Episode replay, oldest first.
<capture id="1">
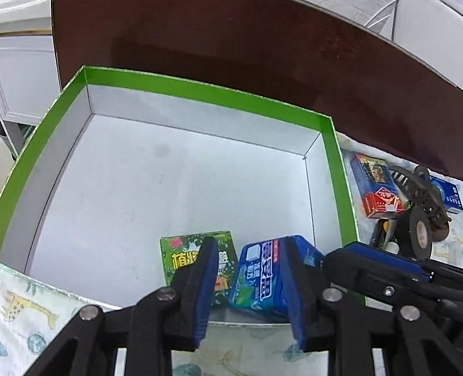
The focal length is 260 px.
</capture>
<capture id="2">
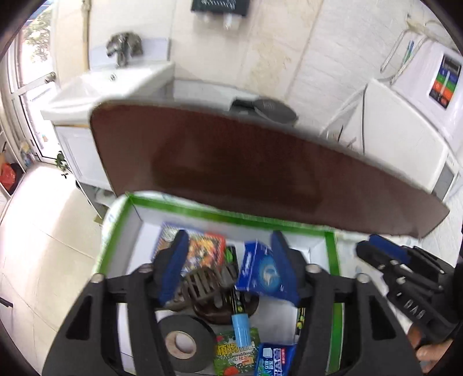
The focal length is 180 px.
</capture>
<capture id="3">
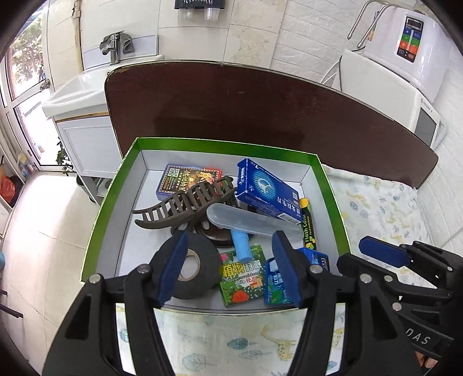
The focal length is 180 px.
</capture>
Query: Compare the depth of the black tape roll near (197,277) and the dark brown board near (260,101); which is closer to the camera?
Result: The black tape roll is closer to the camera.
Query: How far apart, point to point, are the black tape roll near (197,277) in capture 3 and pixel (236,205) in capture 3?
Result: Roughly 9.3 cm in a straight line.
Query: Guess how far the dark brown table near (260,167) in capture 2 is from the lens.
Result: Close to 18.1 cm.
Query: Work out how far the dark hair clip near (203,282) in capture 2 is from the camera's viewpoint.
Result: Its depth is about 16.6 cm.
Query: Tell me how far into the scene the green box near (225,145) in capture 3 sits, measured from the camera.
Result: Looks like 23.5 cm.
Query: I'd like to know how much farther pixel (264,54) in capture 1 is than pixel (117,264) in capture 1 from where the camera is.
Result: Roughly 4.1 cm farther from the camera.
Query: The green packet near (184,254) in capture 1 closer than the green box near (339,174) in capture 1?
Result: yes
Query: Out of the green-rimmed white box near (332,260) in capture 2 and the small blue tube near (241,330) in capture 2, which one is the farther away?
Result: That would be the green-rimmed white box.
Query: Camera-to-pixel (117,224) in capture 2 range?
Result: Depth: 17.3 cm.
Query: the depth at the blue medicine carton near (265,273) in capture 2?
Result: About 17.3 cm.
